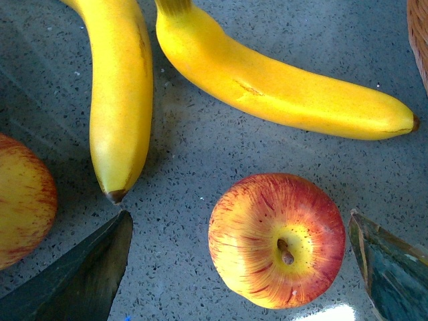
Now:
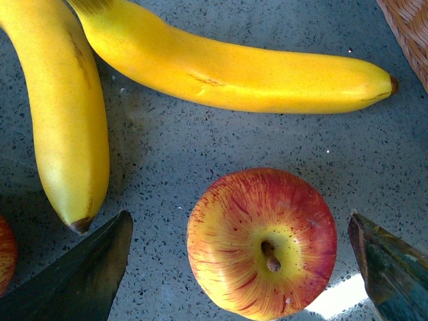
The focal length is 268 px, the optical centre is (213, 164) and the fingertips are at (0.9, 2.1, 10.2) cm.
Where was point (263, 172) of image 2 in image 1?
[290, 177]
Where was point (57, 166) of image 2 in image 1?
[109, 139]
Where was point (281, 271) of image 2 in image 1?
[293, 265]
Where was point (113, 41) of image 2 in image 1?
[181, 40]
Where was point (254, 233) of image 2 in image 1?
[275, 228]
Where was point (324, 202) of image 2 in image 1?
[339, 213]
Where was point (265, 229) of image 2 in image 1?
[285, 226]
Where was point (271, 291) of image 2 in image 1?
[281, 281]
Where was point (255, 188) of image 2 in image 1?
[283, 189]
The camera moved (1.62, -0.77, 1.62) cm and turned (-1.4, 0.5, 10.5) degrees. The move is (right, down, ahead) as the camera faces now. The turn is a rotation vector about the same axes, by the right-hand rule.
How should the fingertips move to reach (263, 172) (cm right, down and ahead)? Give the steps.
Match in image 1: (290, 177)
Lens distortion: small
Without the rotation = (290, 177) rotated by (1.4, -0.5, -10.5) degrees = (288, 156)
Parallax in x = 288 - 263 = 25 px
Pixels from centre = 288 - 213 = 75 px
Depth = (focal length × move right - pixels from centre × move ahead) / parallax = (268 × 1.62 - 75 × 1.62) / 25 = (434.16 - 121.5) / 25 = 312.66 / 25 = 12.5 cm
Right of the camera = (x - centre x) × depth / focal length = (263 - 213) × 12.5 / 268 = 2.3 cm
Down from the camera = (y - centre y) × depth / focal length = (172 - 164) × 12.5 / 268 = 0.4 cm
Offset = (right, down, depth) - fingertips = (2.3, 0.4, 12.5) - (0.9, 2.1, 10.2) = (1.4, -1.7, 2.3) cm
Between the fingers? no
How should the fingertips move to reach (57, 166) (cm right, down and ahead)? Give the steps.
Match in image 1: (109, 139)
Lens distortion: small
Without the rotation = (109, 139) rotated by (1.4, -0.5, -10.5) degrees = (103, 152)
Parallax in x = 103 - 57 = 46 px
Pixels from centre = 103 - 213 = -110 px
Depth = (focal length × move right - pixels from centre × move ahead) / parallax = (268 × 1.62 - (-110) × 1.62) / 46 = (434.16 - (-178.2)) / 46 = 612.36 / 46 = 13.3 cm
Right of the camera = (x - centre x) × depth / focal length = (57 - 213) × 13.3 / 268 = -7.7 cm
Down from the camera = (y - centre y) × depth / focal length = (166 - 164) × 13.3 / 268 = 0.1 cm
Offset = (right, down, depth) - fingertips = (-7.7, 0.1, 13.3) - (0.9, 2.1, 10.2) = (-8.6, -2.0, 3.1) cm
Between the fingers? no
